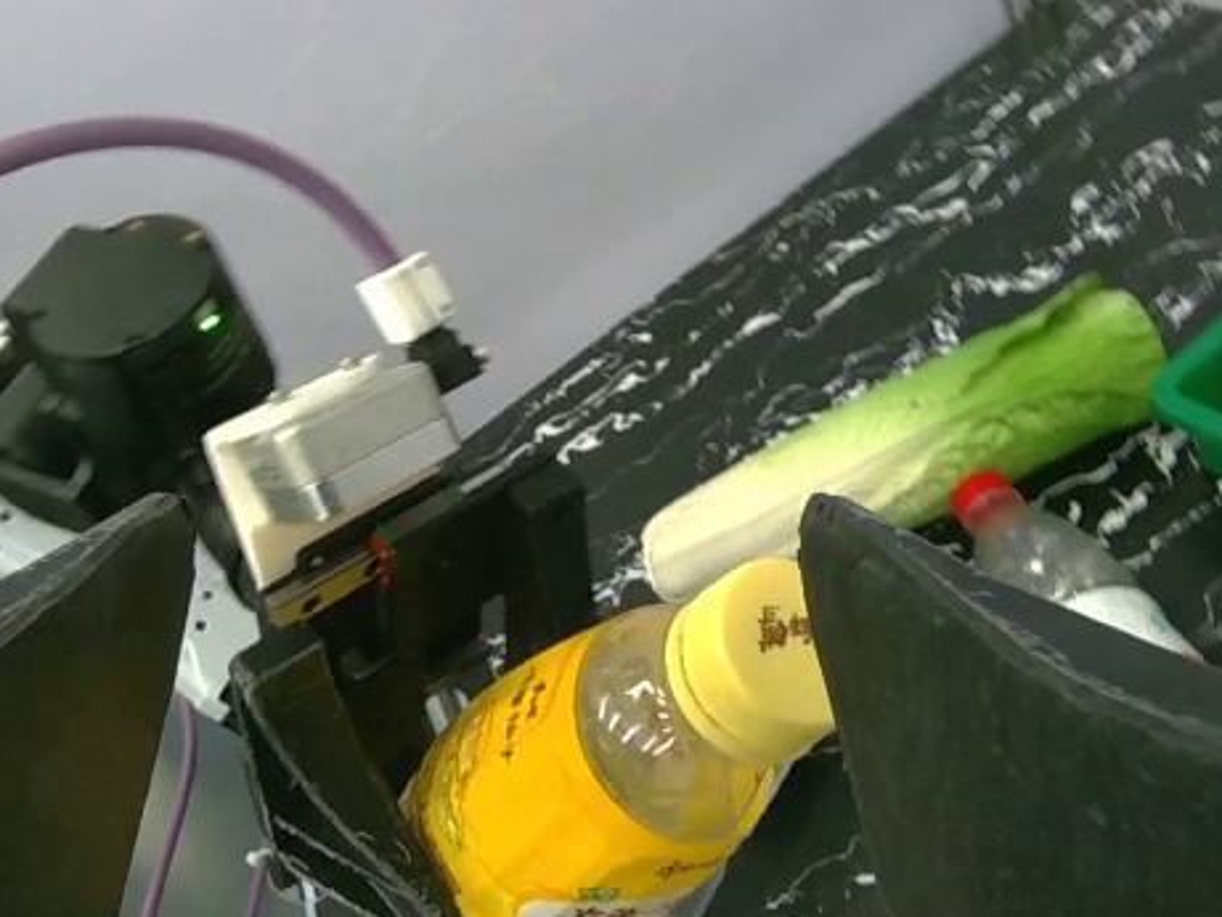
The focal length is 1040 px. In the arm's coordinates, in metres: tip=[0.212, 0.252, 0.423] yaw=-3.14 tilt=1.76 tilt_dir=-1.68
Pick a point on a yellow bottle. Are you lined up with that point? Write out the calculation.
Yellow bottle: at (605, 775)
Going straight down, the gripper lands at: (692, 754)
Offset right in the picture: about -0.019 m
Offset up in the picture: about 0.003 m
Picture right, in the arm's axes = (cos(yaw), sin(yaw)) = (cos(-3.14), sin(-3.14)) = (-1.000, -0.002)
Picture up, in the arm's axes = (-sin(yaw), cos(yaw)) = (0.002, -1.000)
Move = offset right * picture right + offset up * picture up = -0.019 * (-1.000, -0.002) + 0.003 * (0.002, -1.000) = (0.019, -0.003) m
Goal = tip + move = (0.212, 0.252) + (0.019, -0.003) = (0.231, 0.249) m
Length of the move = sqrt(0.019^2 + (-0.003)^2) = 0.019 m
Lined up (within 0.02 m)? 0.019 < 0.02, so yes
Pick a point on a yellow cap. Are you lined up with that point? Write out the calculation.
Yellow cap: at (743, 663)
Going straight down, the gripper lands at: (692, 754)
Offset right in the picture: about 0.019 m
Offset up in the picture: about -0.004 m
Picture right, in the arm's axes = (cos(yaw), sin(yaw)) = (cos(-3.14), sin(-3.14)) = (-1.000, -0.002)
Picture up, in the arm's axes = (-sin(yaw), cos(yaw)) = (0.002, -1.000)
Move = offset right * picture right + offset up * picture up = 0.019 * (-1.000, -0.002) + (-0.004) * (0.002, -1.000) = (-0.019, 0.004) m
Goal = tip + move = (0.212, 0.252) + (-0.019, 0.004) = (0.193, 0.256) m
Length of the move = sqrt((-0.019)^2 + 0.004^2) = 0.019 m
Lined up (within 0.02 m)? 0.019 < 0.02, so yes
